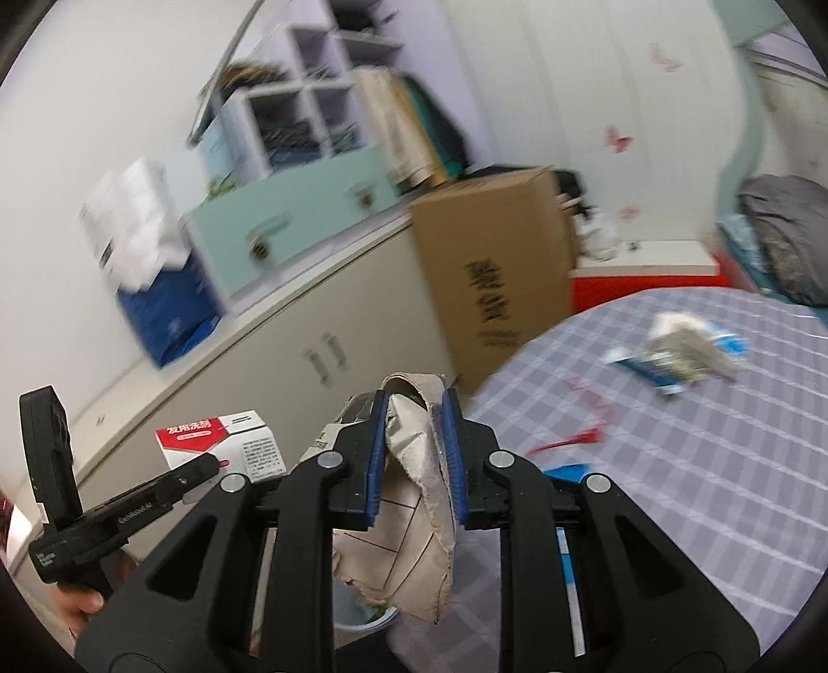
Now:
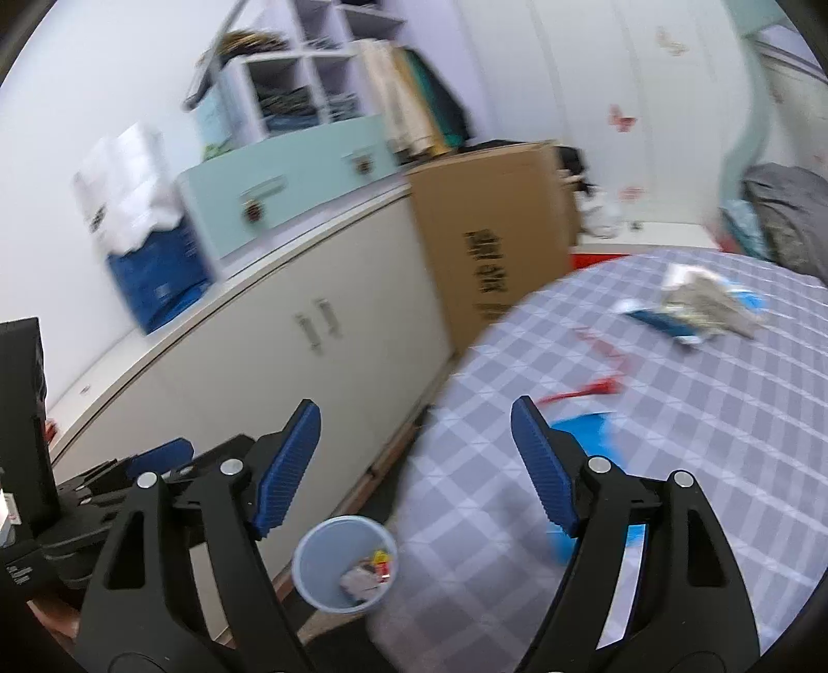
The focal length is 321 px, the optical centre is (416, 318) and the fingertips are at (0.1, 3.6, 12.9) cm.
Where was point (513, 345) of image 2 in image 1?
[509, 395]
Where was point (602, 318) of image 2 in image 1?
[592, 367]
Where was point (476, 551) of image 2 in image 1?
[476, 578]
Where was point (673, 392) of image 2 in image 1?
[651, 439]
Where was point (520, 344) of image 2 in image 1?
[516, 394]
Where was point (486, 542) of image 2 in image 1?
[484, 570]
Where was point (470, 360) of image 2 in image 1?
[471, 411]
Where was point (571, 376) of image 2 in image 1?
[561, 425]
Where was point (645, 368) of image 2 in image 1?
[628, 417]
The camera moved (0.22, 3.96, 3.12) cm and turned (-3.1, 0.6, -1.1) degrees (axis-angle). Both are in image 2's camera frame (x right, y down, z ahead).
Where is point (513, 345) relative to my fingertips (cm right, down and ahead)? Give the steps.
In image 1: (509, 395)
Lens distortion: too large to triangulate
Estimated depth ≈ 28.9 cm
Right of the camera ≈ 9.1 cm
Down from the camera ≈ 2.5 cm
Offset = (right, down, depth) − fingertips = (9.1, 2.5, 28.9) − (0.1, 3.6, 12.9) = (9.0, -1.1, 16.0) cm
Would the fingertips close on that exact spot? no
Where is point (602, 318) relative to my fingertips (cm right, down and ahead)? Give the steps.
In image 1: (592, 367)
Lens distortion: too large to triangulate
Estimated depth ≈ 27.8 cm
Right of the camera ≈ 18.4 cm
Down from the camera ≈ 0.0 cm
Offset = (right, down, depth) − fingertips = (18.4, 0.0, 27.8) − (0.1, 3.6, 12.9) = (18.3, -3.6, 14.9) cm
Would the fingertips close on that exact spot? no
